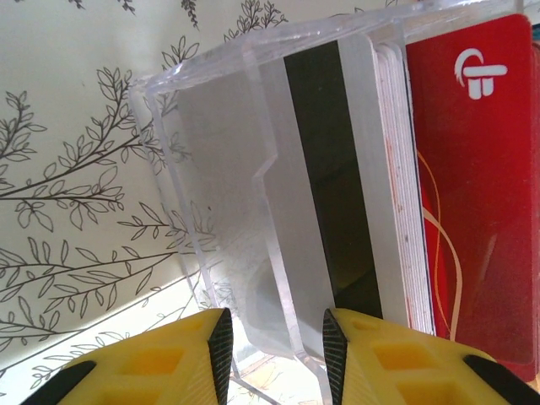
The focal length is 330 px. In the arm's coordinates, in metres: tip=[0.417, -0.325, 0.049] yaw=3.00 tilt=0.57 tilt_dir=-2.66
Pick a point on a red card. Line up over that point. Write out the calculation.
Red card: pixel (471, 73)
Where the gripper would land: (261, 307)
Error right in the picture ~ 0.029 m
Error up in the picture ~ 0.064 m
Picture right, in the arm's axes = (cos(yaw), sin(yaw)) = (cos(3.00), sin(3.00)) = (-0.990, 0.141)
Picture up, in the arm's axes = (-sin(yaw), cos(yaw)) = (-0.141, -0.990)
Move = error right * picture right + error up * picture up = 0.029 * (-0.990, 0.141) + 0.064 * (-0.141, -0.990) = (-0.038, -0.059) m
Target = tip + move = (0.417, -0.325) + (-0.038, -0.059) = (0.379, -0.384) m
Length of the move = sqrt((-0.038)**2 + (-0.059)**2) = 0.070 m
Lined up already (within 0.02 m)? 0.070 >= 0.02, so no
